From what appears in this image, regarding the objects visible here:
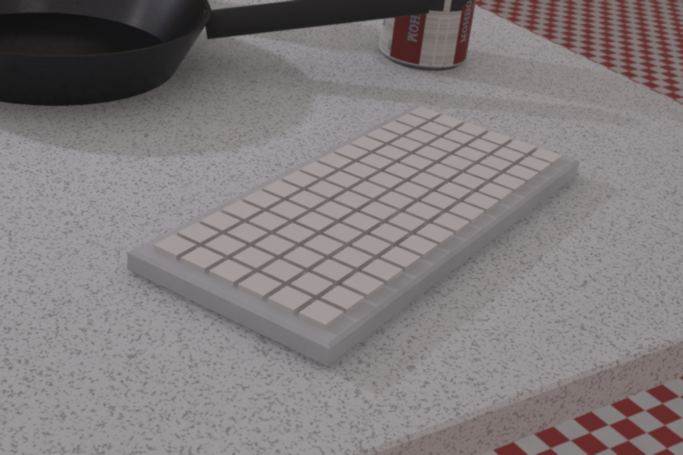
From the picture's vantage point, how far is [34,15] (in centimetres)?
93.5

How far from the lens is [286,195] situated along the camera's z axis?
669mm

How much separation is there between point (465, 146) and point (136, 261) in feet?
0.853

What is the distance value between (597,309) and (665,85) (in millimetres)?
3081

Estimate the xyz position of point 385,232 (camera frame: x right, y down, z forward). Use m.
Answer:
(0.025, 0.003, 0.641)

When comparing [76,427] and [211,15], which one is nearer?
[76,427]

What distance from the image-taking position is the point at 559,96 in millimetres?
913

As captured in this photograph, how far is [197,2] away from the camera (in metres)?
0.893

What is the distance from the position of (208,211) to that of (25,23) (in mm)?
359

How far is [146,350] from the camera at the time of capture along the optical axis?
1.789 ft

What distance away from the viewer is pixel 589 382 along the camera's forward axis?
574 mm

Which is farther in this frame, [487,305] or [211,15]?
[211,15]

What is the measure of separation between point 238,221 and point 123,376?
0.450ft

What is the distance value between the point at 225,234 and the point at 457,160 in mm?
187

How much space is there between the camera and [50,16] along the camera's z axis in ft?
3.071

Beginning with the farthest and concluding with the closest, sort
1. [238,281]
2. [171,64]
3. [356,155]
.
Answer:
[171,64], [356,155], [238,281]

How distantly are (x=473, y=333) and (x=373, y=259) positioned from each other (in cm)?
6.9

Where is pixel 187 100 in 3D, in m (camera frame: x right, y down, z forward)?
(-0.111, -0.092, 0.822)

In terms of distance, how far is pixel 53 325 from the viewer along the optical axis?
21.85 inches

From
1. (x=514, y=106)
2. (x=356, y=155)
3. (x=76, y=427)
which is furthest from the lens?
(x=514, y=106)

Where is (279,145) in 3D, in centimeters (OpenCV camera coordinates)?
(-4.2, -5.6, 77.1)

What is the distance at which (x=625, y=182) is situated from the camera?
0.779 m
